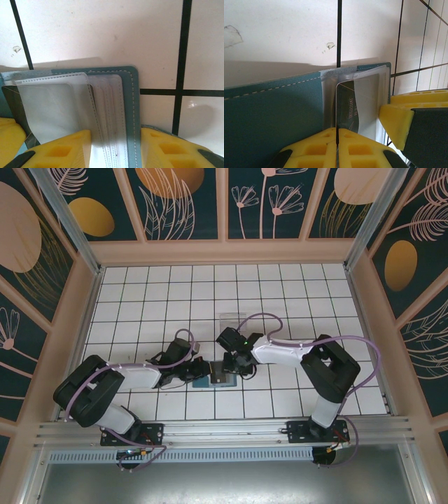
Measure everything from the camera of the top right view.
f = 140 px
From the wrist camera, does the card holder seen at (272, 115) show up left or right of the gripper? Left, no doubt.
